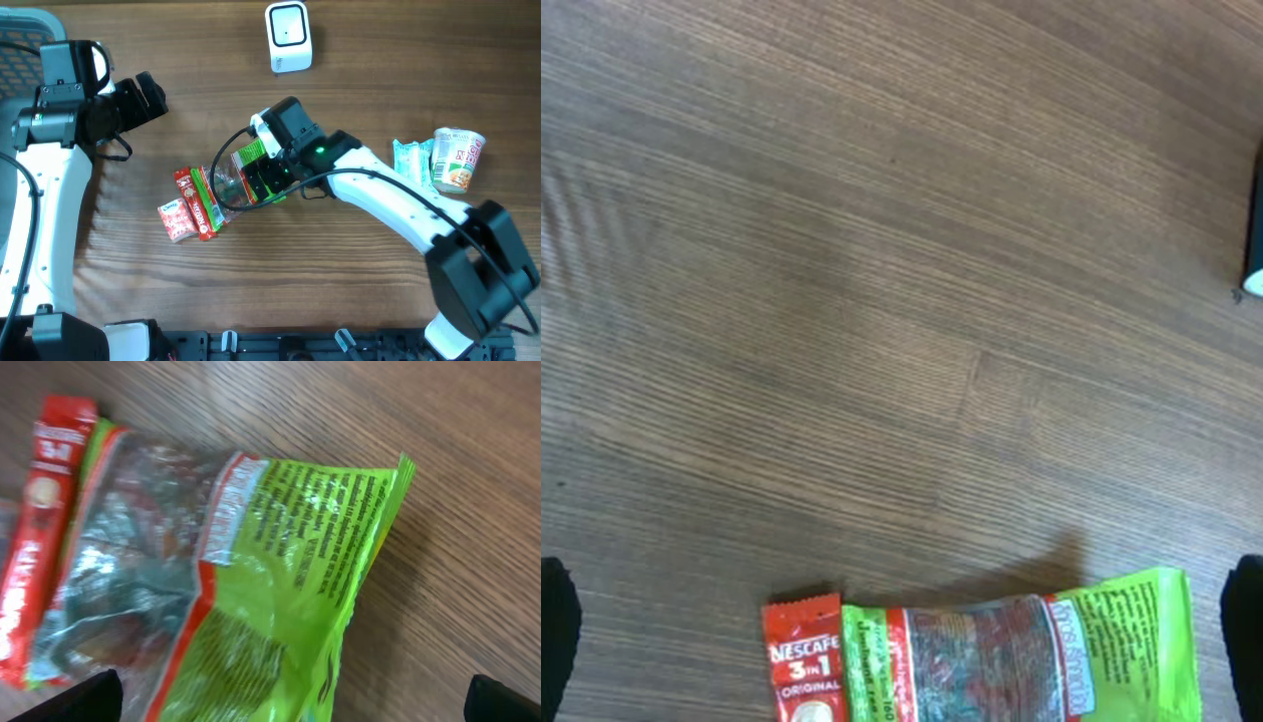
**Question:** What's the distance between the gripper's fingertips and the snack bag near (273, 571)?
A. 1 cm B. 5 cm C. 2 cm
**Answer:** B

